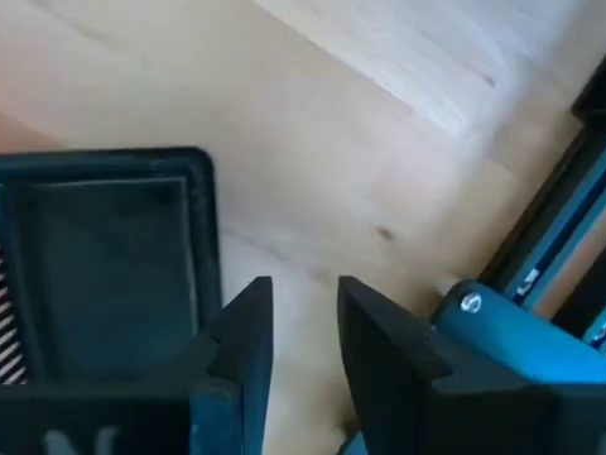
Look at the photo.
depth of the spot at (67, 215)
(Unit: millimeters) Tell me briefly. The spot at (67, 215) appears at a camera distance of 180 mm.
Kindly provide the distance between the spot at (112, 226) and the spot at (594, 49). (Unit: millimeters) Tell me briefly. The estimated distance from the spot at (594, 49) to the spot at (112, 226) is 241 mm.
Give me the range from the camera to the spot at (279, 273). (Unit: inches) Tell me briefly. In camera coordinates, the spot at (279, 273) has a depth of 8.0 in.
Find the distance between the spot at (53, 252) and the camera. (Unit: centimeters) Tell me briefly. From the viewpoint of this photo, the spot at (53, 252) is 18.3 cm away.
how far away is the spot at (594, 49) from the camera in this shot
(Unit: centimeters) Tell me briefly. From the lens, the spot at (594, 49) is about 20.4 cm away.
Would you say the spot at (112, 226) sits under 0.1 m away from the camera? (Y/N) N
